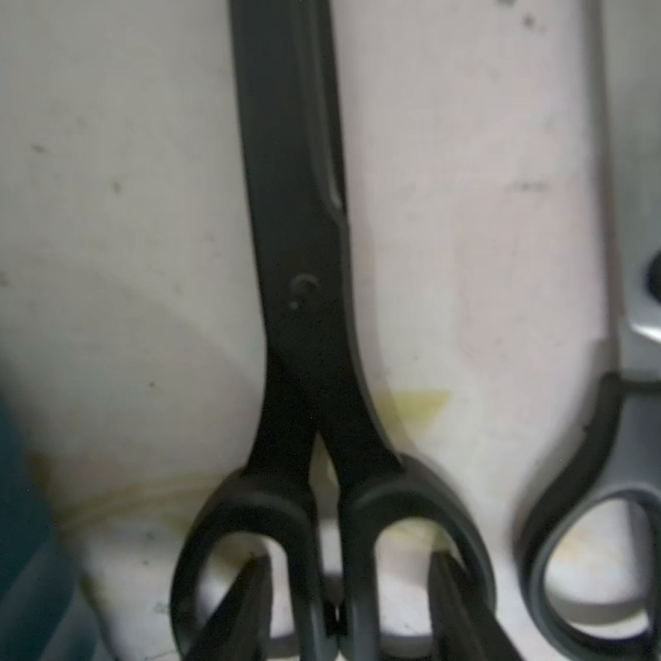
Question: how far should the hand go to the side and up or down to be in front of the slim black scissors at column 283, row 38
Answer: 0.9 cm left and 9.8 cm up

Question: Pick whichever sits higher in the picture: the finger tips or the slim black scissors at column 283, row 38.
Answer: the slim black scissors at column 283, row 38

